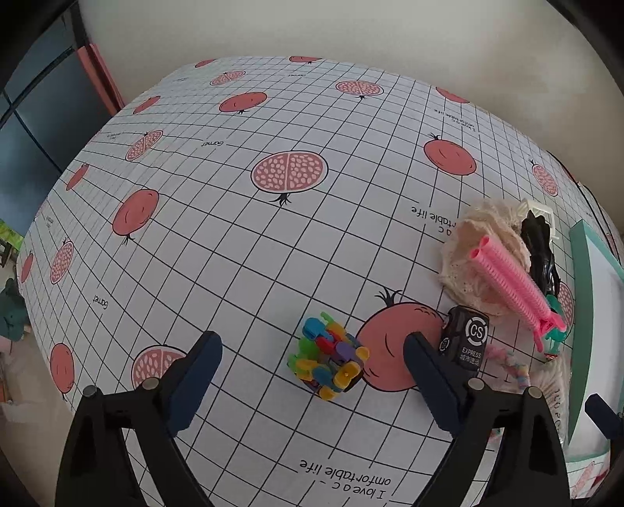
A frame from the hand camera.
Q: So which is further, point (483, 280) or point (413, 236)?
A: point (413, 236)
Q: So which is further, point (178, 254) or point (389, 296)?
A: point (178, 254)
Q: Estimate how far point (242, 352) lies from point (389, 296) in the physical scene. Roughly is fine. Don't use digits.
A: one hundred eight millimetres
Q: What's the depth of point (263, 300) in this frame? Roughly is fine. Don't use digits.
A: one hundred sixty-four millimetres
